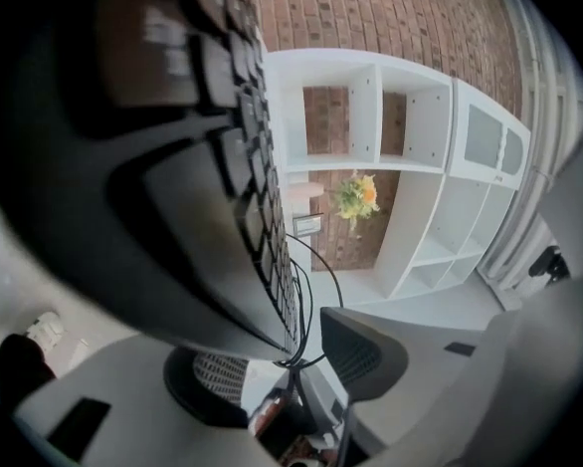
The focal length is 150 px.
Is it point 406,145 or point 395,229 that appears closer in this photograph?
point 406,145

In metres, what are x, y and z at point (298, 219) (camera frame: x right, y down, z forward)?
(0.034, -0.063, 0.671)

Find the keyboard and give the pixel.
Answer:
[261,210]

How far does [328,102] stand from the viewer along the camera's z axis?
1.543 ft

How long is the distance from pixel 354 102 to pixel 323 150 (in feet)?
0.80

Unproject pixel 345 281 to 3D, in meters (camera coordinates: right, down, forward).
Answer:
(0.326, 0.287, 0.852)

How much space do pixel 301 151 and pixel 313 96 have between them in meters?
0.24

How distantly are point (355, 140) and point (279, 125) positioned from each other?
272 millimetres

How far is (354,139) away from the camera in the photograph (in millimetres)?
429

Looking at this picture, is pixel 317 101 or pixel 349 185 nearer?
pixel 349 185

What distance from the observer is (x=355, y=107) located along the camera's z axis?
36.2 cm

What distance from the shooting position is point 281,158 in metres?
0.35

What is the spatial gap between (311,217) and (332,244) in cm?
30.3

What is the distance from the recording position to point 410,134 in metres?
0.41

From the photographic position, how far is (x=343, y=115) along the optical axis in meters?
0.50

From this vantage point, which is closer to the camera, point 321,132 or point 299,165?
point 299,165

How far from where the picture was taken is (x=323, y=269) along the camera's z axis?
40.42 inches

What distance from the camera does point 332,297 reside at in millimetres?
776
